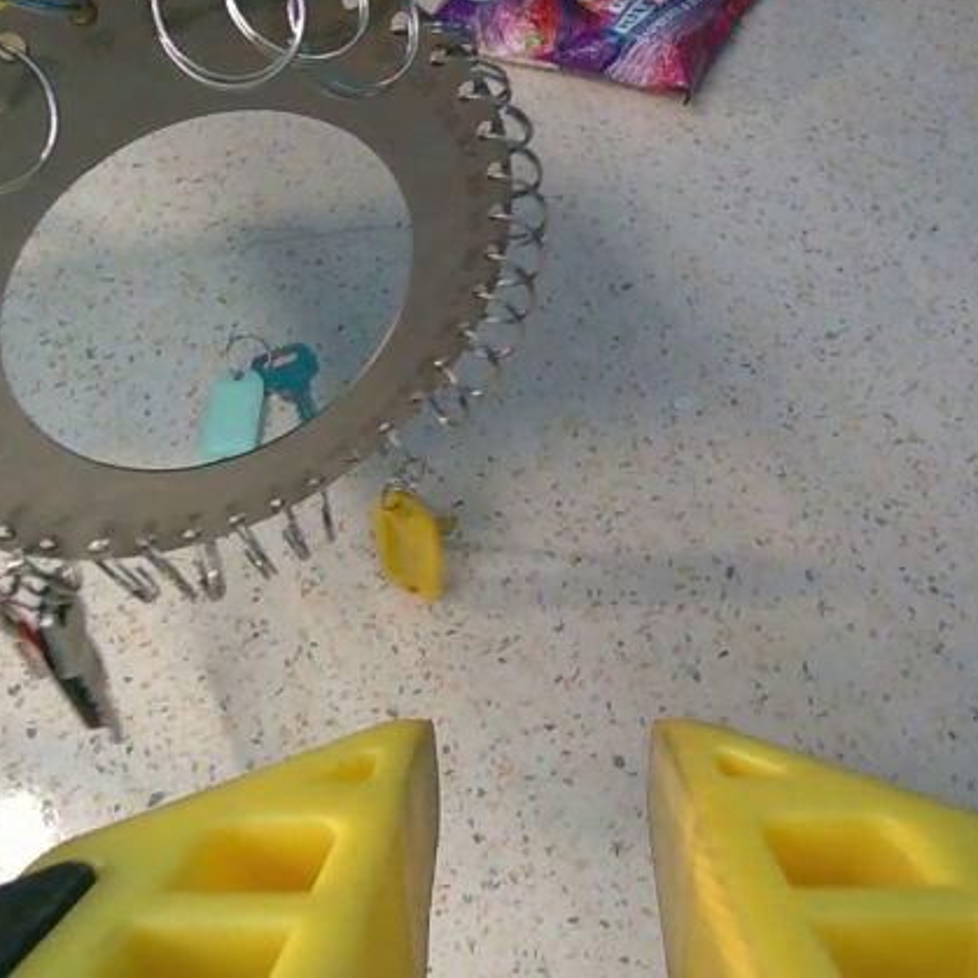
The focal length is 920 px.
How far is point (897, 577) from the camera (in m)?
0.305
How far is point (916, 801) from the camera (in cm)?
7.2
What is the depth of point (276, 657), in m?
0.293
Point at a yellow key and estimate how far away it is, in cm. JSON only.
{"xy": [407, 545], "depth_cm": 28.5}
